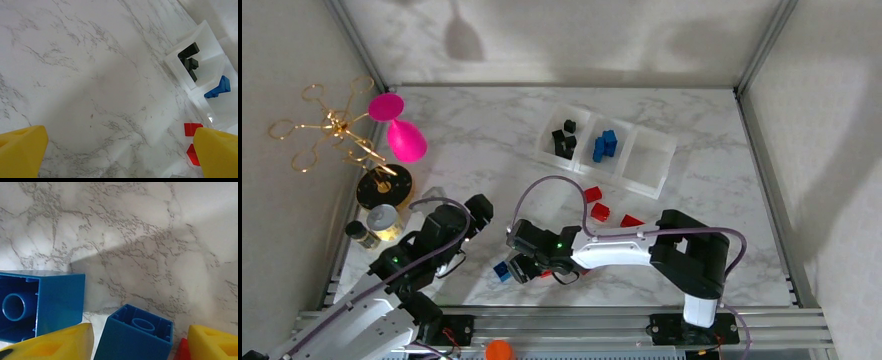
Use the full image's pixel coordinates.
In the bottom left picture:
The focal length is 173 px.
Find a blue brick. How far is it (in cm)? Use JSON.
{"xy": [133, 337], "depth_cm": 7.8}
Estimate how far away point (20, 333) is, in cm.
8.4
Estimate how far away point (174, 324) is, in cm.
10.5
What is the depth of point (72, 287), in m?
0.10
